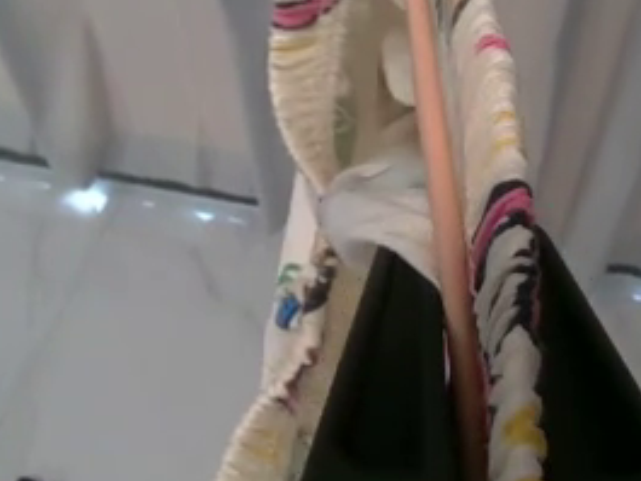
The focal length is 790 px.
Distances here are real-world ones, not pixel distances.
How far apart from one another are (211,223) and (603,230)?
0.699 meters

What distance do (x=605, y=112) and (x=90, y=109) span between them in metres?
0.876

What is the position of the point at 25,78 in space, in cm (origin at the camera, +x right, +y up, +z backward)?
(-48.9, 27.0, -135.9)

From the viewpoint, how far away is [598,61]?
103.0cm

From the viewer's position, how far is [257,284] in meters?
1.392

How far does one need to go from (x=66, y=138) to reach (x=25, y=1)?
0.267 m

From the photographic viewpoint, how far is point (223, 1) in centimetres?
113.8

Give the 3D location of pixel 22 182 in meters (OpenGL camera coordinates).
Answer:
(-0.559, 0.110, -1.541)

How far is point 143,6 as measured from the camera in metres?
1.243

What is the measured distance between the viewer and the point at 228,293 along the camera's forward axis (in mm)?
1385

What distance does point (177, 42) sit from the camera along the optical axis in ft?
4.217

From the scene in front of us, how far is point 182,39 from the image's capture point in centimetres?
127.8

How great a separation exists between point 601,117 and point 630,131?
55 mm

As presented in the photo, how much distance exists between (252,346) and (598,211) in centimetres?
59.7

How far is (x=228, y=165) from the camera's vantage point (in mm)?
1454

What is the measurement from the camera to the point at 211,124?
1405 mm

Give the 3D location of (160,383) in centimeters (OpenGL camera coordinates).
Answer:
(-25.4, -23.0, -129.0)

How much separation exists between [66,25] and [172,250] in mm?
414
